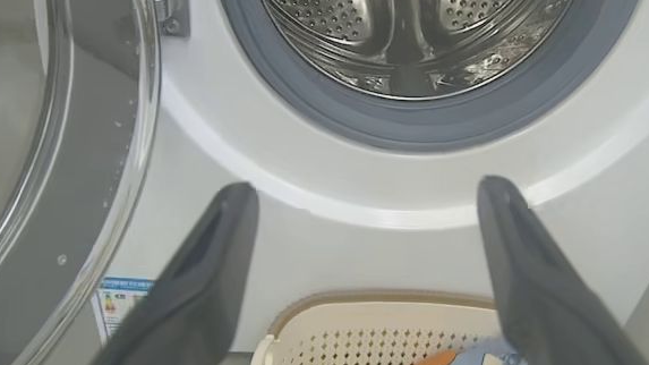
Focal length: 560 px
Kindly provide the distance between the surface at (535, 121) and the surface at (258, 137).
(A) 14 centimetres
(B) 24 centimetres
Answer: (B) 24 centimetres
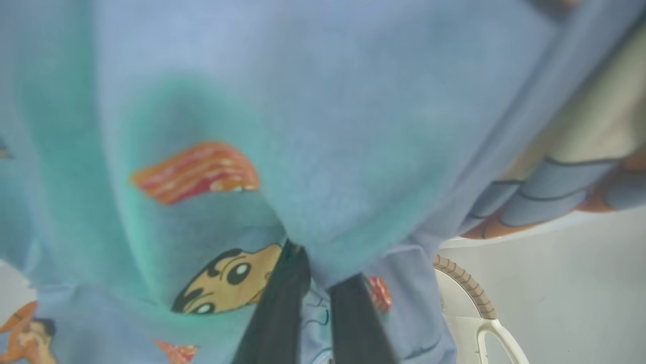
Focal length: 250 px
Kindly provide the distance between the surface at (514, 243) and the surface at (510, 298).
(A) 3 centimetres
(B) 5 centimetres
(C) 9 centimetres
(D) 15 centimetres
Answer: (C) 9 centimetres
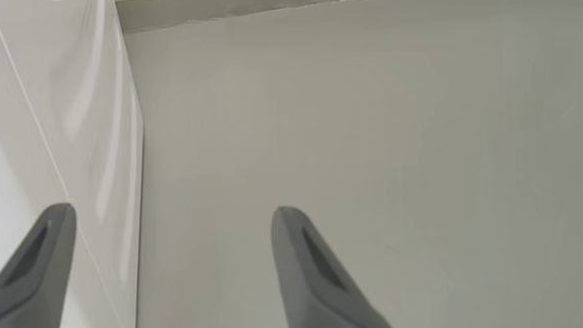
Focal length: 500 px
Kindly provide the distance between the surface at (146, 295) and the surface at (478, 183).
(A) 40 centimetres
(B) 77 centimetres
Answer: (A) 40 centimetres
